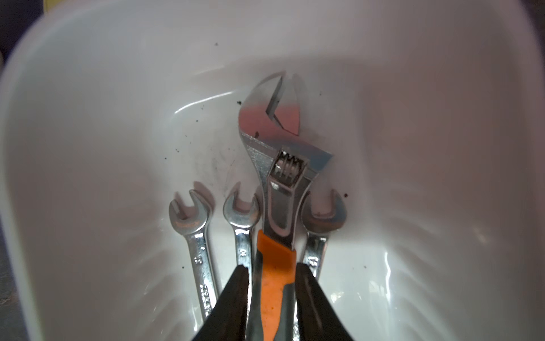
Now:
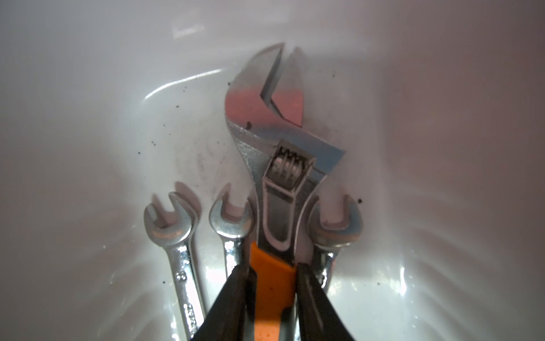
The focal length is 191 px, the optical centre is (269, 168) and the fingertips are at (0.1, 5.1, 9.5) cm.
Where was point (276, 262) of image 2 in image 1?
[279, 245]
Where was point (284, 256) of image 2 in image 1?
[285, 240]
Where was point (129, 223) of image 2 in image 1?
[156, 215]
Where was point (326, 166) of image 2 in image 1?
[317, 166]
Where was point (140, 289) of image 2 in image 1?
[164, 270]
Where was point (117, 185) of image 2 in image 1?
[148, 183]
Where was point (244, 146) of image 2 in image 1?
[253, 150]
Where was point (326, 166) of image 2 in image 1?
[317, 167]
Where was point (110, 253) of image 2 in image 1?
[143, 238]
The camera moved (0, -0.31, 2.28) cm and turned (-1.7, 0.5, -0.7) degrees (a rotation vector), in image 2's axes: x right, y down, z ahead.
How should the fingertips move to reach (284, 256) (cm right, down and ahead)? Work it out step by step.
Same point in image 1: (285, 240)
Lens distortion: small
With the camera's turn undone = (285, 240) rotated by (1.7, -0.5, 0.7) degrees = (282, 234)
Shift in y = 234 − 256 = -22 px
Pixels from centre = 234 − 168 = 66 px
Depth = (focal length × move down − pixels from centre × move ahead) / shift = (191 × (-0.31) − 66 × 2.28) / (-22) = (-59.21 − 150.48) / (-22) = -209.69 / (-22) = 9.5 cm
Right of the camera ≈ 0.8 cm
Down from the camera ≈ 4.0 cm
From the fingertips = (right, down, depth) − fingertips = (0.8, 4.0, 9.5) − (0.1, 5.1, 9.5) = (0.7, -1.1, 0.0) cm
Between the fingers? yes
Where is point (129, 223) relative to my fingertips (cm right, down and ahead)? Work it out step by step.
Same point in image 1: (156, 215)
Lens distortion: small
With the camera's turn undone = (156, 215) rotated by (1.7, -0.5, 0.7) degrees = (154, 208)
Shift in x = 154 − 129 = 25 px
Pixels from centre = 154 − 269 = -115 px
Depth = (focal length × move right − pixels from centre × move ahead) / shift = (191 × 0 − (-115) × 2.28) / 25 = (0 − (-262.2)) / 25 = 262.2 / 25 = 10.5 cm
Right of the camera ≈ -7.7 cm
Down from the camera ≈ 2.8 cm
From the fingertips = (right, down, depth) − fingertips = (-7.7, 2.8, 10.5) − (0.1, 5.1, 9.5) = (-7.8, -2.3, 1.0) cm
Between the fingers? no
